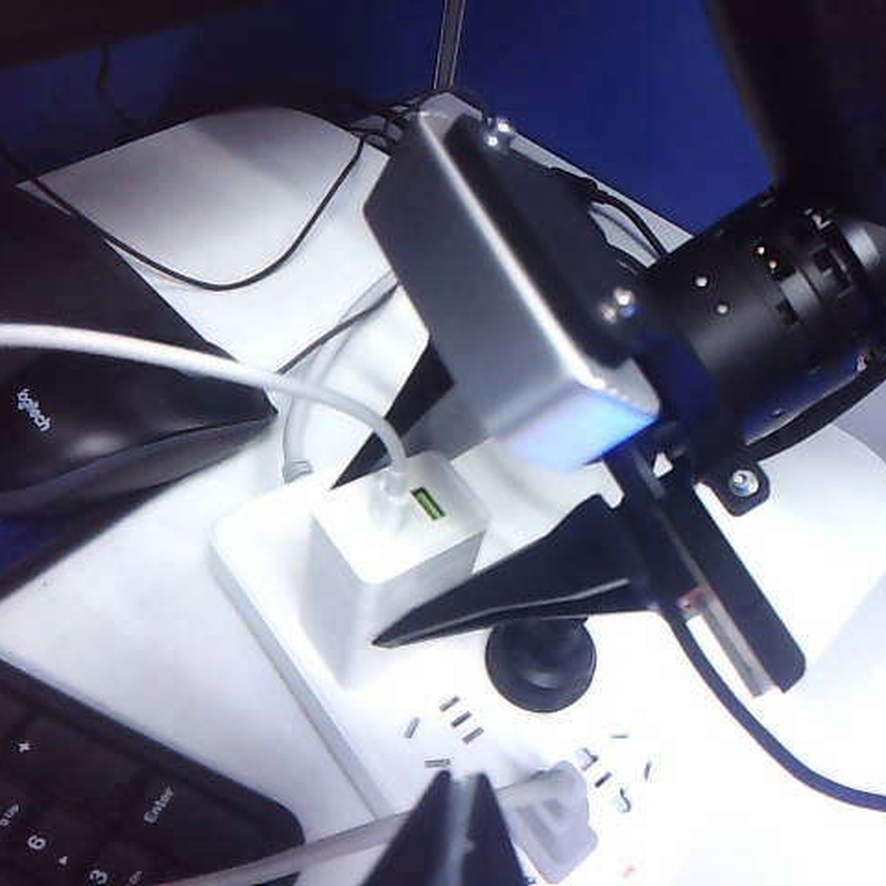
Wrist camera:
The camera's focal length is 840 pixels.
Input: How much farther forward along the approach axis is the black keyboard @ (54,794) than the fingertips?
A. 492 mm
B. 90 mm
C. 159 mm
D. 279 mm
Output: B
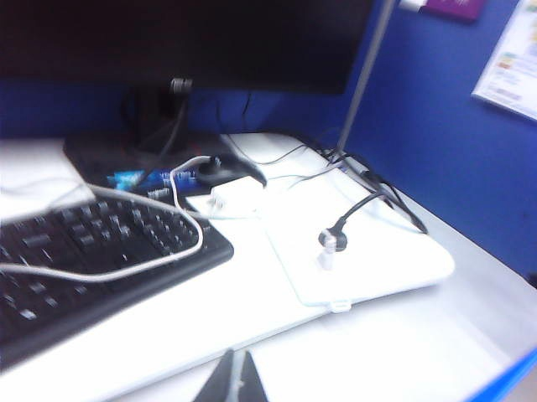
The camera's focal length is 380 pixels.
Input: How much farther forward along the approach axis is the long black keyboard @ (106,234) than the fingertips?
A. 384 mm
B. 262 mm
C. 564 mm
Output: B
